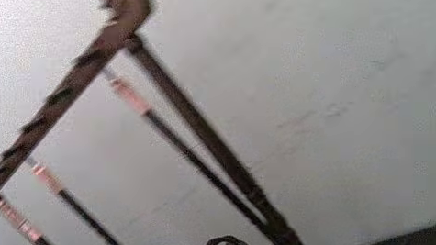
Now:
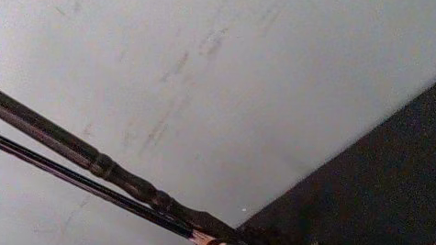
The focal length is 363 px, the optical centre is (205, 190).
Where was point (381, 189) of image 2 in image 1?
out of view
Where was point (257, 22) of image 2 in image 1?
[383, 104]
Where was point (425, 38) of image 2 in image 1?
out of view
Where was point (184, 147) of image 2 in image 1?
[274, 186]
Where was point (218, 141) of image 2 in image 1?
[305, 190]
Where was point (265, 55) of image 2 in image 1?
[379, 132]
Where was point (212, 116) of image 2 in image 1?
[310, 168]
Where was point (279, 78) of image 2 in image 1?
[383, 153]
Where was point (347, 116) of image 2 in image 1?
[431, 202]
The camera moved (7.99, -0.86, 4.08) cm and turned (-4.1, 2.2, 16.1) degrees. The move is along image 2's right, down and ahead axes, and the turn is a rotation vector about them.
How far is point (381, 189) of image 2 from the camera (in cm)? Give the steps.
In image 1: out of view, so can't triangulate
Depth by eye ≈ 29.9 cm
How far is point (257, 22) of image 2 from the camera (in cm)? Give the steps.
In image 1: (383, 104)
Lens distortion: small
With the camera's turn undone = (383, 104) rotated by (4.1, -2.2, -16.1) degrees = (336, 33)
Parallax in x = 336 - 257 = 79 px
Pixels from centre = 336 - 205 = 131 px
Depth = (focal length · move right - pixels from centre · move ahead) / parallax = (363 · 7.99 - 131 · 4.08) / 79 = (2900.37 - 534.48) / 79 = 2365.89 / 79 = 29.9 cm
